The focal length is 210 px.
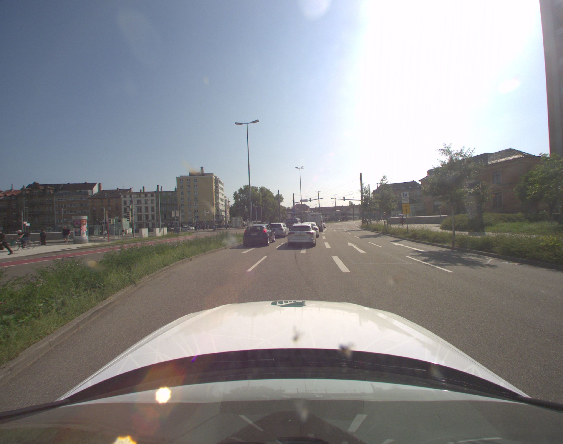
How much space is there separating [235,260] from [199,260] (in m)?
1.55

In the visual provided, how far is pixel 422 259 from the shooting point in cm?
792

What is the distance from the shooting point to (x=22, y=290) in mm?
4557

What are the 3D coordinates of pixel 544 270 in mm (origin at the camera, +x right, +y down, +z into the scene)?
(7287, 1391, 5926)

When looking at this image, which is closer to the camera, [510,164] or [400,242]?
[400,242]

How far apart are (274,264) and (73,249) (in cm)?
1837

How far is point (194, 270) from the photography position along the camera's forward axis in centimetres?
671

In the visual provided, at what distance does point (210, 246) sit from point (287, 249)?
13.3 feet

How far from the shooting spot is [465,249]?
31.7 feet

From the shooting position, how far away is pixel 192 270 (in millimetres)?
6719

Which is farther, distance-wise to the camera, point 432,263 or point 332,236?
point 332,236

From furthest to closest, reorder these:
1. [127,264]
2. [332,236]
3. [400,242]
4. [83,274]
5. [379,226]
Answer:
[379,226] → [332,236] → [400,242] → [127,264] → [83,274]

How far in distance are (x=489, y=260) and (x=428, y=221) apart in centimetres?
3267

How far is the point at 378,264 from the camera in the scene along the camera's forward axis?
24.0 ft

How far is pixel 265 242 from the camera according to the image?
1336 centimetres

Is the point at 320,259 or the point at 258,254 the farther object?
the point at 258,254

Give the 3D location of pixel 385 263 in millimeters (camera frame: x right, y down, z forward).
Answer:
(3485, 1488, 7345)

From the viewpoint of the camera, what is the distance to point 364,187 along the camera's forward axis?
34.3 meters

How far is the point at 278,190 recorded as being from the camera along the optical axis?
3832cm

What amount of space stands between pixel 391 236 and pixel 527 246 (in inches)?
463

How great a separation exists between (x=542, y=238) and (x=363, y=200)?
1144 inches

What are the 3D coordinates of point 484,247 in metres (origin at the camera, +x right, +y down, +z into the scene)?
(8.89, 1.16, 9.41)

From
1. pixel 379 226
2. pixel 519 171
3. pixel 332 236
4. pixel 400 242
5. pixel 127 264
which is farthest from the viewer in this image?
pixel 519 171
